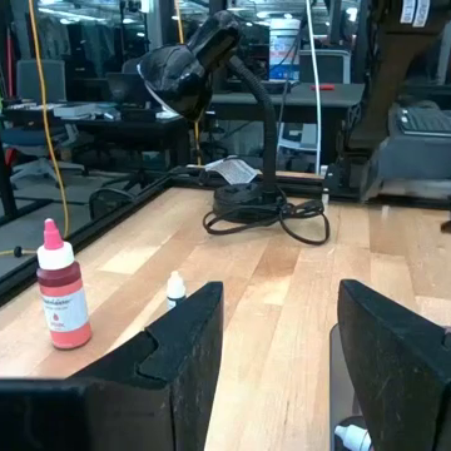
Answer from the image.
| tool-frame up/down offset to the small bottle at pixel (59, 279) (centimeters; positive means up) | -10.0 |
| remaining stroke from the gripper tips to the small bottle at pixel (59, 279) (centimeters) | 20.8 |
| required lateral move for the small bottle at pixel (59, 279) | left |
